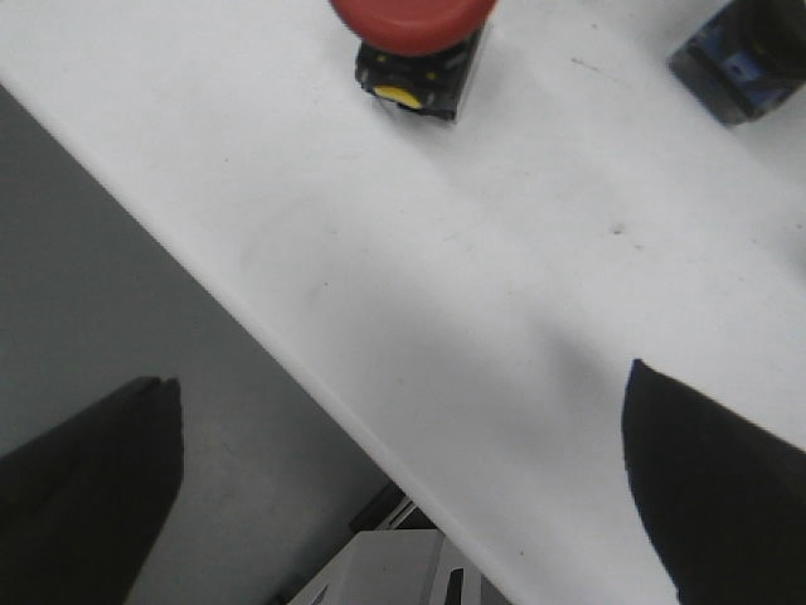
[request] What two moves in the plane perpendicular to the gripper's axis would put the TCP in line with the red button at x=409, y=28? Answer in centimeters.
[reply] Aligning the claw with the red button at x=409, y=28 in gripper coordinates takes 0.2 cm to the right and 7.4 cm up.
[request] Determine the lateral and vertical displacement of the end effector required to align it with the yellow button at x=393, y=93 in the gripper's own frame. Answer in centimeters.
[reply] The gripper should go 0.1 cm to the left and 5.9 cm up.
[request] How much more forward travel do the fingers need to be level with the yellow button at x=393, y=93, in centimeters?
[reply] Estimated 7.3 cm.
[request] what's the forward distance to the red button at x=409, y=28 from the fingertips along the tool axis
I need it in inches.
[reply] Approx. 1.4 in.
